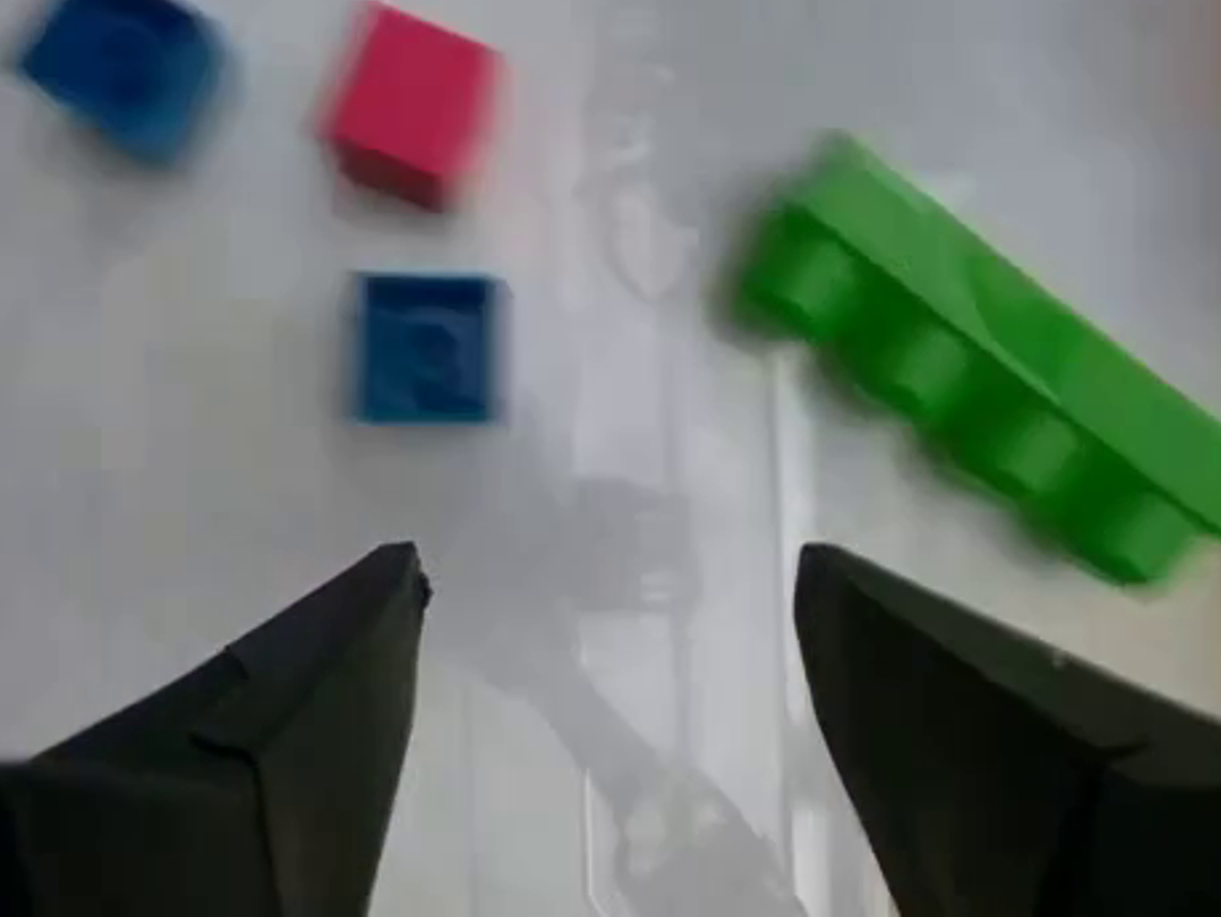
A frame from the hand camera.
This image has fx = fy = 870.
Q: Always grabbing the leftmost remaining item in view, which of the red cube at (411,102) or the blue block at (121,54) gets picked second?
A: the red cube
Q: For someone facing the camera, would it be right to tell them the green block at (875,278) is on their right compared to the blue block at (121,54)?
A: no
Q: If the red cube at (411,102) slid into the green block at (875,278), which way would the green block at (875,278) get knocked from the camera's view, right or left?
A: right
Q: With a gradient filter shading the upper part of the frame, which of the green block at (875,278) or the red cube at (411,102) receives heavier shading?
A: the red cube
